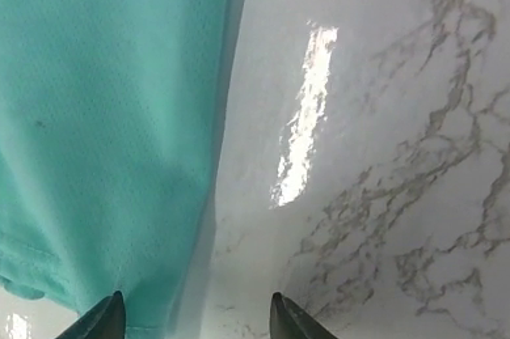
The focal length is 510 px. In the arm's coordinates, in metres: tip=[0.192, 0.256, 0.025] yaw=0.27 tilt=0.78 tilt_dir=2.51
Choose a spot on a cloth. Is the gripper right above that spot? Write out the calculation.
Cloth: at (24, 68)
Spot straight below the gripper: (222, 290)
Offset right in the picture ≈ -0.061 m
Offset up in the picture ≈ 0.068 m
Picture right, in the arm's axes = (cos(yaw), sin(yaw)) = (cos(0.27), sin(0.27)) = (0.964, 0.267)
Picture up, in the arm's axes = (-sin(yaw), cos(yaw)) = (-0.267, 0.964)
Move = offset right × picture right + offset up × picture up = -0.061 × (0.964, 0.267) + 0.068 × (-0.267, 0.964) = (-0.077, 0.049) m
Goal = tip + move = (0.192, 0.256) + (-0.077, 0.049) = (0.115, 0.305) m
Distance to move = √((-0.077)² + 0.049²) = 0.091 m
Lined up (within 0.02 m)? 0.091 ≥ 0.02, so no
